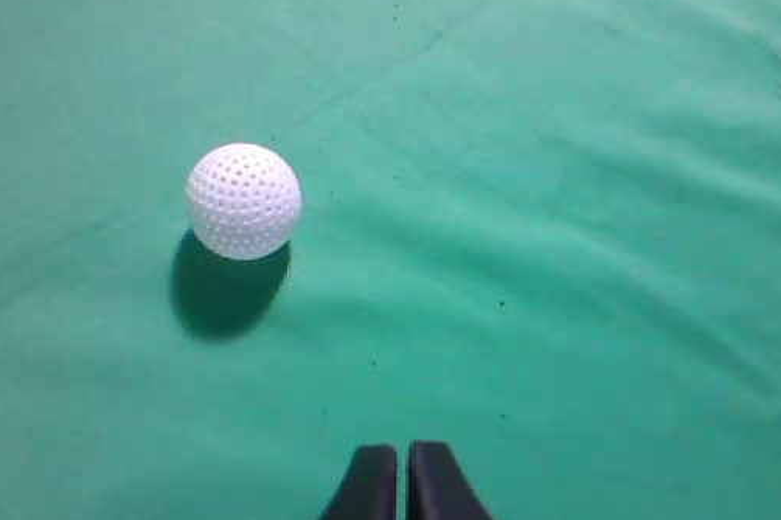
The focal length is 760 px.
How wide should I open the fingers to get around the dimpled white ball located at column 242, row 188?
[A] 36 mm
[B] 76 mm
[A]
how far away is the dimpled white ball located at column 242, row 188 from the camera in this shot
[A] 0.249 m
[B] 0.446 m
[A]
